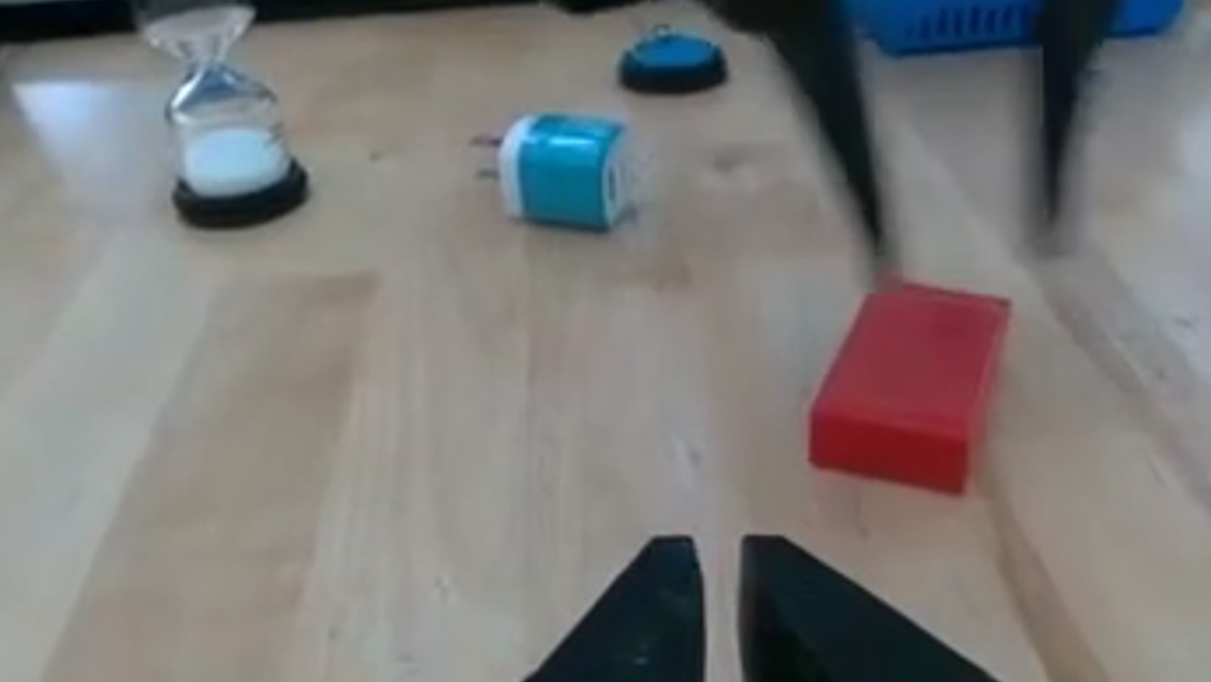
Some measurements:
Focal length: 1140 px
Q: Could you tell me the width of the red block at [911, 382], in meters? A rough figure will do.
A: The red block at [911, 382]: about 0.03 meters.
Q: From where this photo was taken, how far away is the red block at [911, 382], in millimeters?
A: Looks like 251 millimeters.
